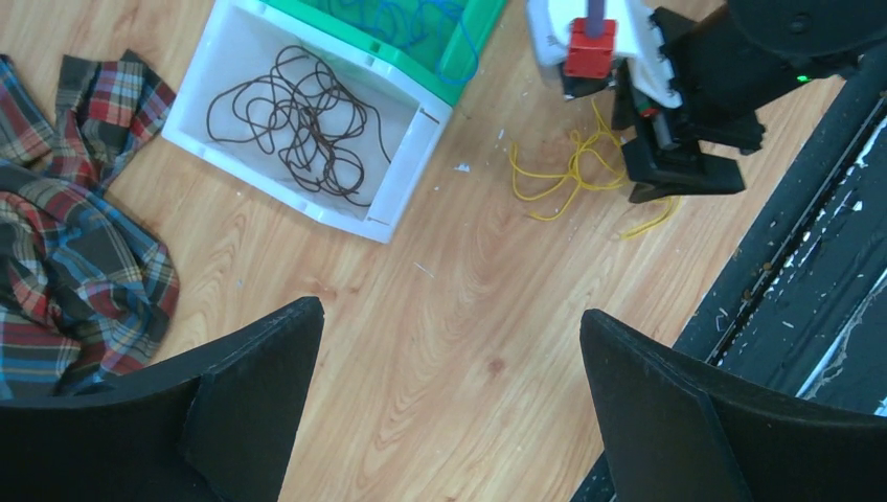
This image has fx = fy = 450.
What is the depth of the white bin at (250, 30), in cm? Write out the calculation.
Actual size ~ 18.6 cm
Opposite edges: (191, 64), (421, 175)
Apparent size = sqrt((421 - 191)**2 + (175 - 64)**2) = 255 px
Distance from the camera = focal length * actual size / apparent size = 450 * 18.6 / 255 = 32.8 cm
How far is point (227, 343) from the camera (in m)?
0.101
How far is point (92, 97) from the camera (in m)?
0.408
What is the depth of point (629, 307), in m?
0.375
